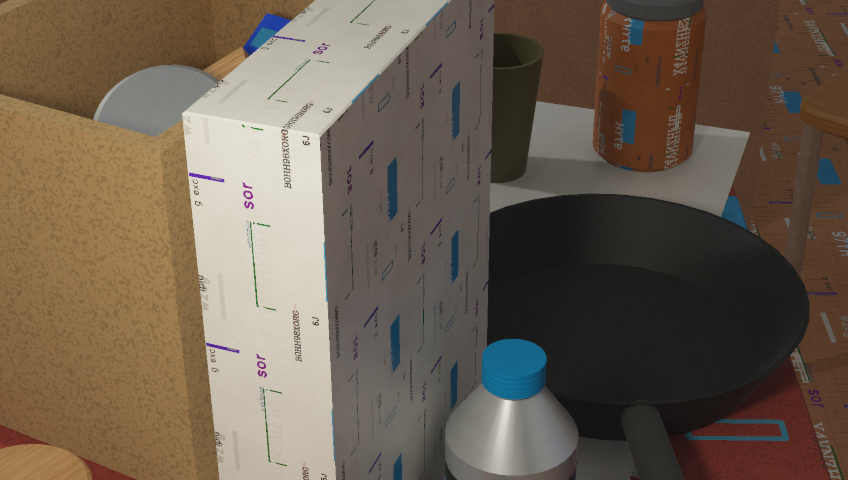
less depth (the spot at (530, 50) vs the bottle @ (511, 422))	the bottle @ (511, 422)
the pan @ (642, 313) to the bottle @ (511, 422) dist	304 millimeters
far object the pan @ (642, 313) vs the spot at (290, 386)	the pan @ (642, 313)
the spot at (722, 259) distance to camera	964 millimeters
the spot at (238, 13) depth value	997 millimeters
3D distance between the spot at (497, 283) and the spot at (290, 386)	422 millimeters
nearer the camera, the spot at (406, 21) or the spot at (497, 283)	the spot at (406, 21)
distance from the spot at (530, 50) to the spot at (722, 259)	236 millimeters
